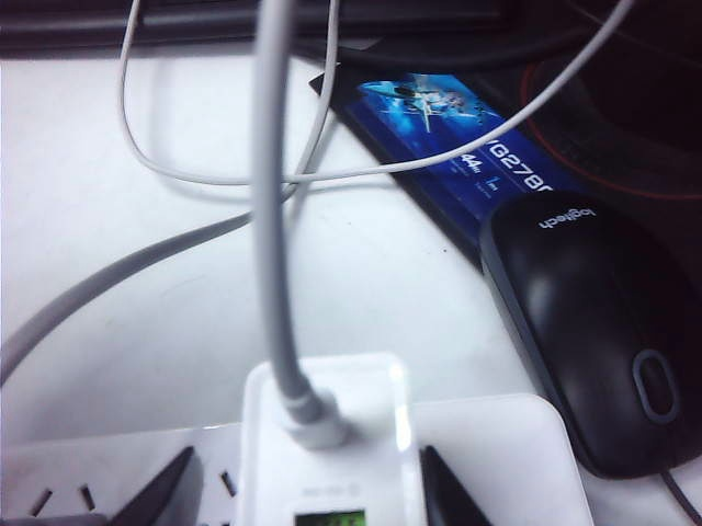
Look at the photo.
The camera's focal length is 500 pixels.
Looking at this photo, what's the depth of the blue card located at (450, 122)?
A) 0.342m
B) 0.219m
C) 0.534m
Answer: B) 0.219m
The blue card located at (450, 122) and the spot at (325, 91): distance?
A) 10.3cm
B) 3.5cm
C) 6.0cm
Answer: C) 6.0cm
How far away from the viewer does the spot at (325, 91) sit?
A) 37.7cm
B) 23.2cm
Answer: B) 23.2cm
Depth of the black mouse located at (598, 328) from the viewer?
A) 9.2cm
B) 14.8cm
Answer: B) 14.8cm
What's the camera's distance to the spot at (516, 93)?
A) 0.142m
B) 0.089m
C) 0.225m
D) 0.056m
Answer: C) 0.225m
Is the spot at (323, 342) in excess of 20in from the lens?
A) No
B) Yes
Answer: A) No
